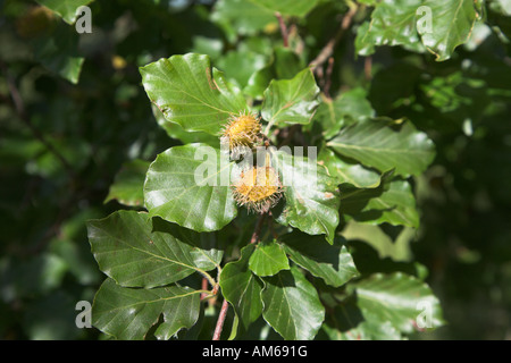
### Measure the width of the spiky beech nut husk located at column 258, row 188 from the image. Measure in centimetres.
2.2 centimetres.

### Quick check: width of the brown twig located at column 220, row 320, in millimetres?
3 millimetres.

